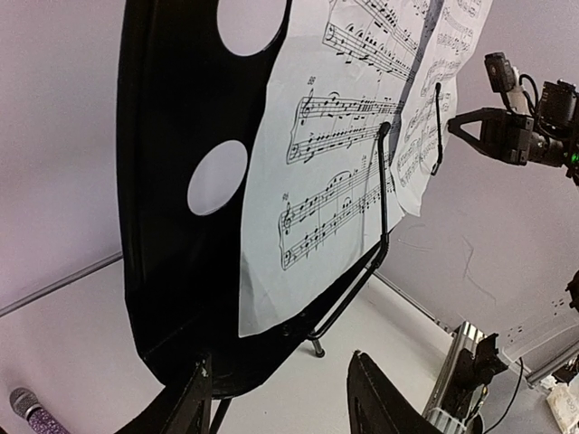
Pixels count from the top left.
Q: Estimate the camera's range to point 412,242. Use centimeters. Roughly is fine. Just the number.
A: 76
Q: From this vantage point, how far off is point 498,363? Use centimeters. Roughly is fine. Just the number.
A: 47
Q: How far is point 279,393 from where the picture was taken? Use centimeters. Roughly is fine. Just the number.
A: 50
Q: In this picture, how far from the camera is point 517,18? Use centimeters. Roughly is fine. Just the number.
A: 41
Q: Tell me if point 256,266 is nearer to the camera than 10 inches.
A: Yes.
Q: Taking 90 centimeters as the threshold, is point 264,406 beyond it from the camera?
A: No.
